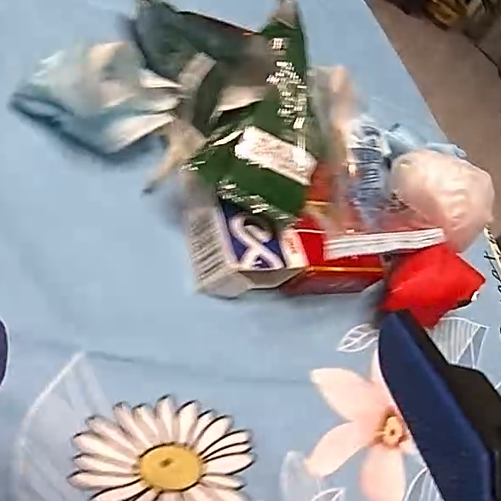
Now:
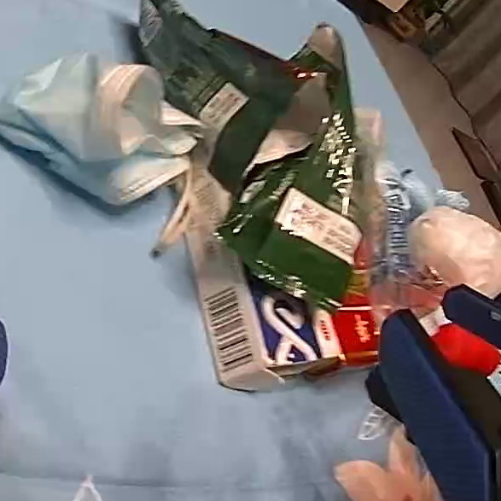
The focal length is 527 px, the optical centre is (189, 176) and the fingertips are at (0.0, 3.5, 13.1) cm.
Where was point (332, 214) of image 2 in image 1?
[287, 145]
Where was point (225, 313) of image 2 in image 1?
[203, 232]
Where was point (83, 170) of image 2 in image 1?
[81, 126]
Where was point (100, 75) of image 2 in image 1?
[89, 52]
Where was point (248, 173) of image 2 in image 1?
[216, 119]
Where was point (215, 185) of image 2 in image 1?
[196, 134]
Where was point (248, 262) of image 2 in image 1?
[216, 187]
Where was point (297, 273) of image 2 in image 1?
[257, 193]
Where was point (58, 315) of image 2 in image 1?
[64, 233]
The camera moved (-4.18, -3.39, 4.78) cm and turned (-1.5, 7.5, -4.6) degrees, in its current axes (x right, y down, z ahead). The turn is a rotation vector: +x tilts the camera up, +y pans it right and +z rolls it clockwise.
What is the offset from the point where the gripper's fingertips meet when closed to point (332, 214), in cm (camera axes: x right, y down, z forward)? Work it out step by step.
Same point in image 1: (287, 145)
Lens distortion: small
Corrected for the turn = (287, 145) rotated by (1.5, -7.5, 4.6) degrees = (220, 137)
Disparity in x = 220 - 332 = -112 px
Pixels from centre = 220 - 189 = 31 px
Depth = (focal length * move right - pixels from centre * move ahead) / disparity = (527 * (-4.18) - 31 * 4.78) / (-112) = (-2202.86 - 148.18) / (-112) = -2351.04 / (-112) = 21.0 cm
Right of the camera: about 5.9 cm
Down from the camera: about 1.6 cm
From the fingertips = (right, down, depth) - fingertips = (5.9, 1.6, 21.0) - (0.0, 3.5, 13.1) = (5.9, -1.9, 7.9) cm
Between the fingers? no
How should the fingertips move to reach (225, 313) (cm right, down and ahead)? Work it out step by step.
Same point in image 1: (203, 232)
Lens distortion: small
Corrected for the turn = (203, 232) rotated by (1.5, -7.5, 4.6) degrees = (130, 217)
Disparity in y = 217 - 313 = -96 px
Pixels from centre = 217 - 176 = 41 px
Depth = (focal length * move down - pixels from centre * move ahead) / disparity = (527 * (-3.39) - 41 * 4.78) / (-96) = (-1786.53 - 195.98) / (-96) = -1982.51 / (-96) = 20.7 cm
Right of the camera = (x - centre x) * depth / focal length = (225 - 189) * 20.7 / 527 = 1.4 cm
Down from the camera = (y - centre y) * depth / focal length = (313 - 176) * 20.7 / 527 = 5.4 cm
From the fingertips = (right, down, depth) - fingertips = (1.4, 5.4, 20.7) - (0.0, 3.5, 13.1) = (1.4, 1.9, 7.6) cm
Between the fingers? no
